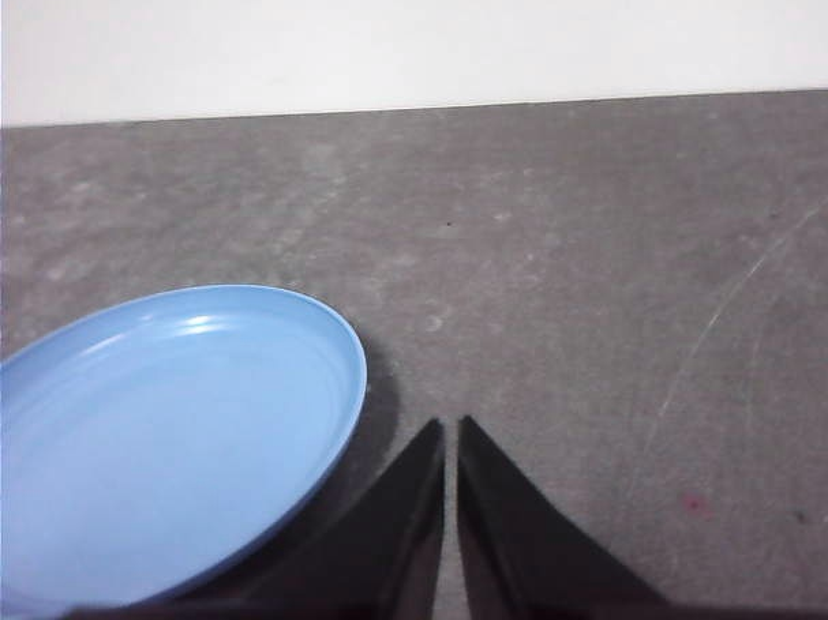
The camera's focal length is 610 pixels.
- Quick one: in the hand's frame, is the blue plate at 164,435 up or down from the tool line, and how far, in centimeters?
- down by 9.9 cm
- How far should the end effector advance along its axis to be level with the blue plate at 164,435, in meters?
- 0.146 m
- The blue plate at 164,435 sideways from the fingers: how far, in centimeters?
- left by 13.5 cm
